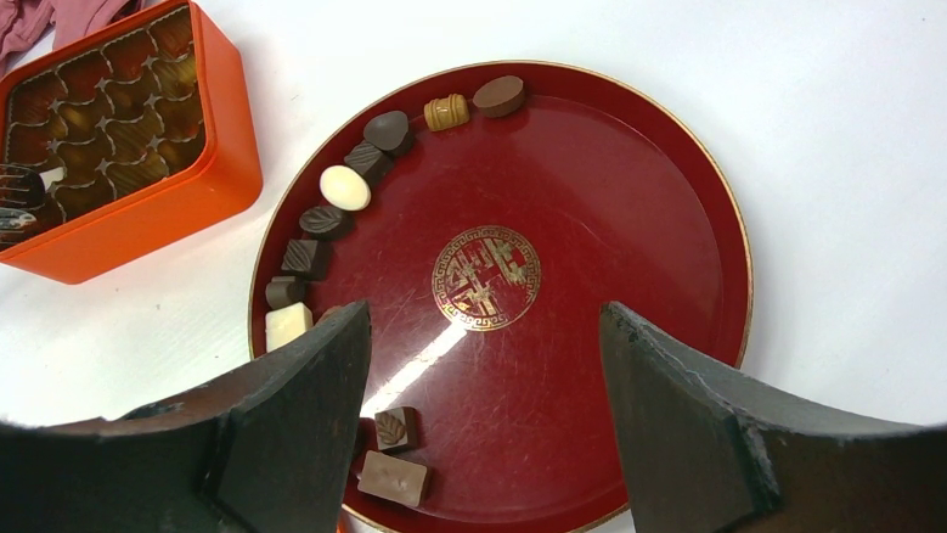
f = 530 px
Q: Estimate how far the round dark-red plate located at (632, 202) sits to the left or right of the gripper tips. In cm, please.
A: Right by 9.2 cm
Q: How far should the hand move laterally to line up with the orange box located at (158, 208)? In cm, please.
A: Left by 22.8 cm
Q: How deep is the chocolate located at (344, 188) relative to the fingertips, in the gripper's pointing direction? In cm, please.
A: About 18.1 cm
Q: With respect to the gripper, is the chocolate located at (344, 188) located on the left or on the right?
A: Left
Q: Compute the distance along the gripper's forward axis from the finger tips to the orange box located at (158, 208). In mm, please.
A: About 171 mm
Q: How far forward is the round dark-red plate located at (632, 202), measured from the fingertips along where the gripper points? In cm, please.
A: About 15.1 cm
